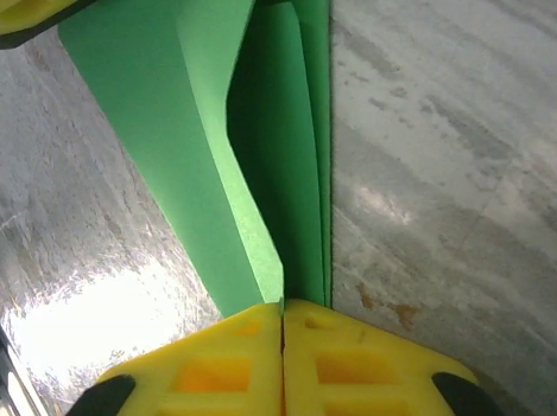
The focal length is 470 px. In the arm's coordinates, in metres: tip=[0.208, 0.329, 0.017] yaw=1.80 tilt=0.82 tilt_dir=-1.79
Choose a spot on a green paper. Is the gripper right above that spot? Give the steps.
Green paper: at (154, 48)
Where the gripper would land: (295, 319)
Offset right in the picture: about -0.038 m
Offset up in the picture: about 0.058 m
Picture right, in the arm's axes = (cos(yaw), sin(yaw)) = (cos(1.80), sin(1.80)) = (-0.227, 0.974)
Picture up, in the arm's axes = (-sin(yaw), cos(yaw)) = (-0.974, -0.227)
Move = offset right * picture right + offset up * picture up = -0.038 * (-0.227, 0.974) + 0.058 * (-0.974, -0.227) = (-0.048, -0.050) m
New position = tip + move = (0.208, 0.329) + (-0.048, -0.050) = (0.160, 0.279) m
Distance to move = sqrt((-0.048)^2 + (-0.050)^2) = 0.069 m
Lined up (within 0.02 m)? 0.069 >= 0.02, so no
